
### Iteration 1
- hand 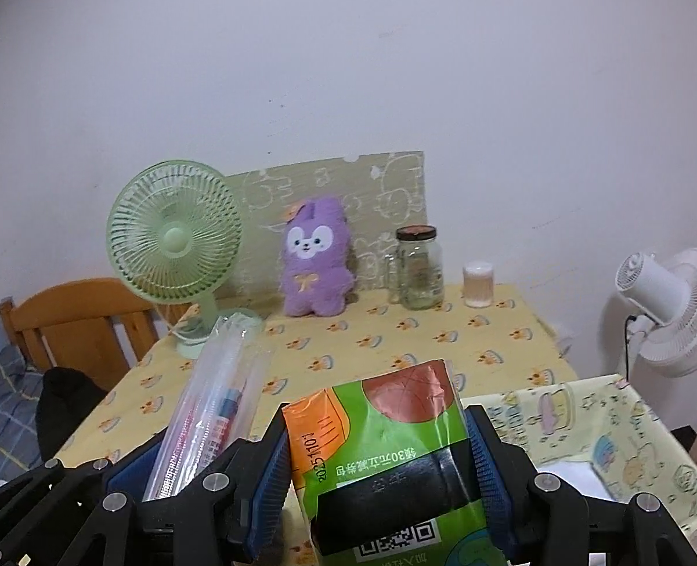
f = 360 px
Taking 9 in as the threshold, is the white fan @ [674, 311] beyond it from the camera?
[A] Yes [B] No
A
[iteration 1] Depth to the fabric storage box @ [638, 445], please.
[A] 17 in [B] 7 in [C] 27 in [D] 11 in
B
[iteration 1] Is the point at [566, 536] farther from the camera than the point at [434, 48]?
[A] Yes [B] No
B

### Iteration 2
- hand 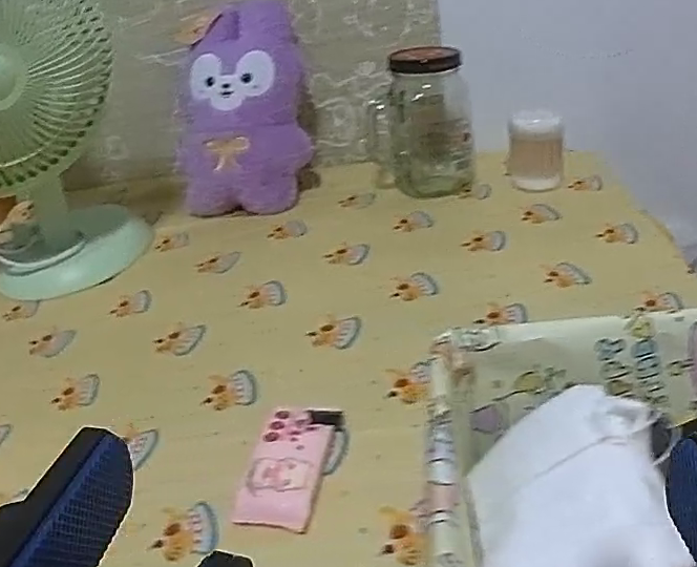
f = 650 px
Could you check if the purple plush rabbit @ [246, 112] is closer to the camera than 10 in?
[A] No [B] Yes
A
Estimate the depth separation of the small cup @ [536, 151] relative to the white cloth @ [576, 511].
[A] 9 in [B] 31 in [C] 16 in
C
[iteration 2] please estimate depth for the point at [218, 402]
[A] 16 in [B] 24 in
A
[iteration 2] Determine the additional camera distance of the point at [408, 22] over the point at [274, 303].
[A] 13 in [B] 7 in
B
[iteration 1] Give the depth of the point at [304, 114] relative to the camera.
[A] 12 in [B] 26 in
B
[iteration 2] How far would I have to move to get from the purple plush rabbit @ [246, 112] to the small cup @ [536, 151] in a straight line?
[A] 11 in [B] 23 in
A
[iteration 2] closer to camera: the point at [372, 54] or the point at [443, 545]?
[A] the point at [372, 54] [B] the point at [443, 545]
B
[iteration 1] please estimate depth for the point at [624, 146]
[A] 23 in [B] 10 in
A
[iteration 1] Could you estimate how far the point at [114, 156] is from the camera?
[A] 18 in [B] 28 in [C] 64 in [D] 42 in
B
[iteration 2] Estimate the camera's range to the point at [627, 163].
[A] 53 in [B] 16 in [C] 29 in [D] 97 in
C
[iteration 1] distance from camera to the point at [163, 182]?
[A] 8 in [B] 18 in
B
